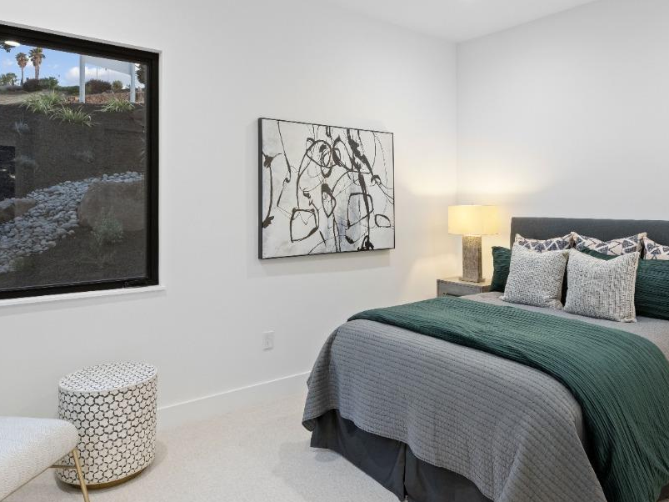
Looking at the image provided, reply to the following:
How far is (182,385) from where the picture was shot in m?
3.53

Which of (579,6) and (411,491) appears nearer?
(411,491)

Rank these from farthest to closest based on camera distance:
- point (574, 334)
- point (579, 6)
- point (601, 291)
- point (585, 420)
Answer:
point (579, 6), point (601, 291), point (574, 334), point (585, 420)

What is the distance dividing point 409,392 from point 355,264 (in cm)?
185

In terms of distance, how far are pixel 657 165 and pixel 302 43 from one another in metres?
2.53

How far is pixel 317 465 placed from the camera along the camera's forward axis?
2955mm

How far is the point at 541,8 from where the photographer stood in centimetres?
386

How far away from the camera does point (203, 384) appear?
3610mm

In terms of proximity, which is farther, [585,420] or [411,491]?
[411,491]

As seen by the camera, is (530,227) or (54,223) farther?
(530,227)

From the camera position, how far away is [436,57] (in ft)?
15.2

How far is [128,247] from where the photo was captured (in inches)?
132

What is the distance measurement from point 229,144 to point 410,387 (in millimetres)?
1944

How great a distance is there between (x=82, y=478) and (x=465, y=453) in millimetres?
1669

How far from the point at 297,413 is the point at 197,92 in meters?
2.08

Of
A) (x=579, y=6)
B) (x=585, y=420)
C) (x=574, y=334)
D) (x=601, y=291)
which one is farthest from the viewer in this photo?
(x=579, y=6)

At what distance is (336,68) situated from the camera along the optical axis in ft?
13.2

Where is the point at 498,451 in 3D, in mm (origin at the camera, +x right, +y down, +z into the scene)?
(606, 724, 2052)

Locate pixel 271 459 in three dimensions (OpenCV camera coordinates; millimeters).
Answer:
(-307, 1063, 3038)

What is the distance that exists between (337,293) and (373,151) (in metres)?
1.11

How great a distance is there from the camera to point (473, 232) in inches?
170

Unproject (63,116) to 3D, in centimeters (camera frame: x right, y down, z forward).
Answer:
(-144, -74, 313)

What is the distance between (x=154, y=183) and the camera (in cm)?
335
